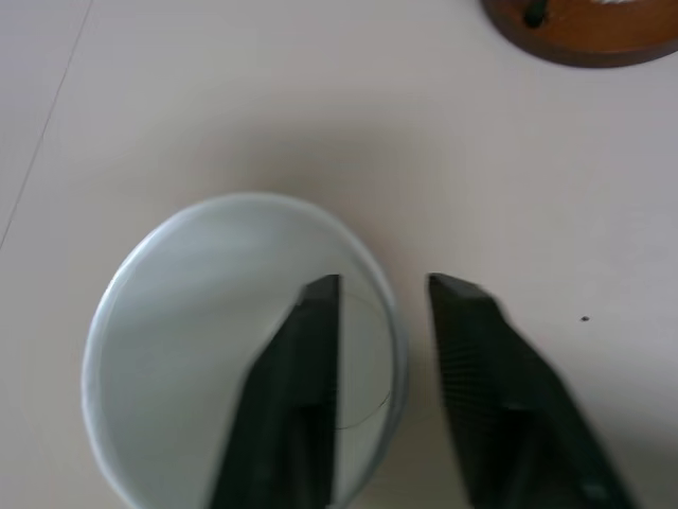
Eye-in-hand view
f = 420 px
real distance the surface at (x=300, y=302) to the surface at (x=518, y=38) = 16.5cm
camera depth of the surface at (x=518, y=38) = 17.9cm
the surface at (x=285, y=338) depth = 7.3cm
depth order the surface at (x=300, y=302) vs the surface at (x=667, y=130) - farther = the surface at (x=667, y=130)
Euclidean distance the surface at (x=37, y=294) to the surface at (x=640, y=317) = 28.1cm
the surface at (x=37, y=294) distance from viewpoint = 22.4cm
